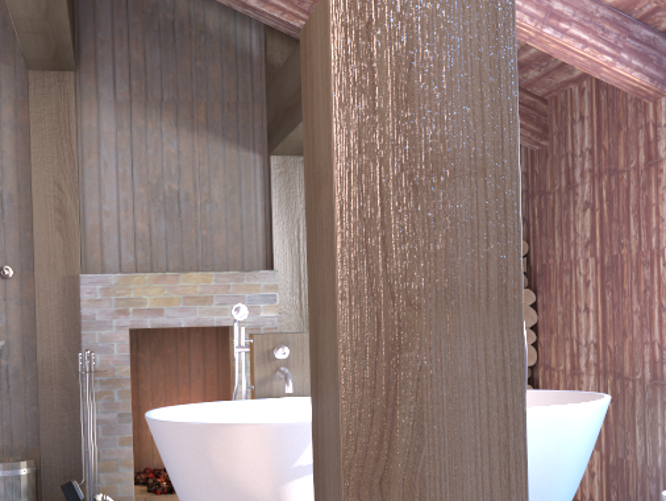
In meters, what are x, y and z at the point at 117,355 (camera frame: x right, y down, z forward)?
(-1.22, 0.59, 6.62)

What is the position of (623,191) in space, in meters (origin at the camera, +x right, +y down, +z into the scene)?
(1.40, -0.28, 5.62)

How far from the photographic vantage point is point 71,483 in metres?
6.34

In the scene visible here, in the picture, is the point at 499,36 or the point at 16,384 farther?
the point at 16,384

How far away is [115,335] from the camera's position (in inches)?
261

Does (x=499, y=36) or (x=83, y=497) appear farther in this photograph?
(x=83, y=497)

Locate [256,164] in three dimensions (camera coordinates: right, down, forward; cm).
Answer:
(-46, -51, 704)

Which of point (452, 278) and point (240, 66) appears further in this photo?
point (240, 66)

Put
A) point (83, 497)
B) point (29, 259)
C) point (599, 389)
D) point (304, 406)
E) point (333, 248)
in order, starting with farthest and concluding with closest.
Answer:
point (29, 259) → point (83, 497) → point (599, 389) → point (304, 406) → point (333, 248)

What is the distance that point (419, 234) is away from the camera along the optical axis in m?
1.55

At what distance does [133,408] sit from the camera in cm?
798

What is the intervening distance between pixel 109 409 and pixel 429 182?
5.32 metres

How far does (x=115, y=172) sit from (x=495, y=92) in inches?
217

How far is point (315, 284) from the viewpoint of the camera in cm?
170

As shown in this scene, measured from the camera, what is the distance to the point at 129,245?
22.6 feet

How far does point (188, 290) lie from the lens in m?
6.72

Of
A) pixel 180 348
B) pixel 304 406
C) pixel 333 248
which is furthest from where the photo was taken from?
pixel 180 348

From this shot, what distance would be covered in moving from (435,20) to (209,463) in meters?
3.03

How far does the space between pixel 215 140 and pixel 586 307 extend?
2.42 m

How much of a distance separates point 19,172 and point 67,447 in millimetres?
1598

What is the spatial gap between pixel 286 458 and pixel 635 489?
2068 mm

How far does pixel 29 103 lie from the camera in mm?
6724

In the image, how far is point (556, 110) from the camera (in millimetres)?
6494
